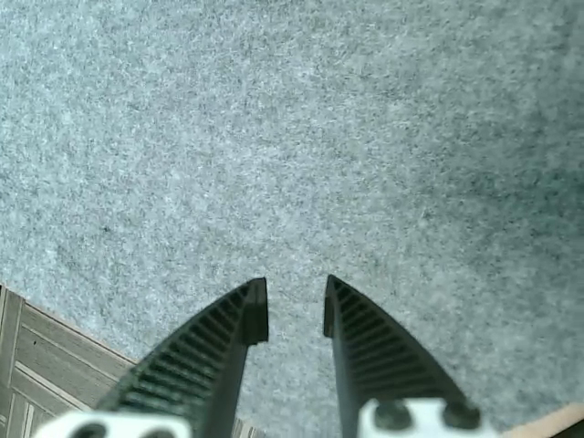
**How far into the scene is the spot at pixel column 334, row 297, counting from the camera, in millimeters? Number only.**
123

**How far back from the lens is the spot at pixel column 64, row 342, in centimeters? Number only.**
132.1

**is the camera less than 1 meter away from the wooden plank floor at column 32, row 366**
Nope

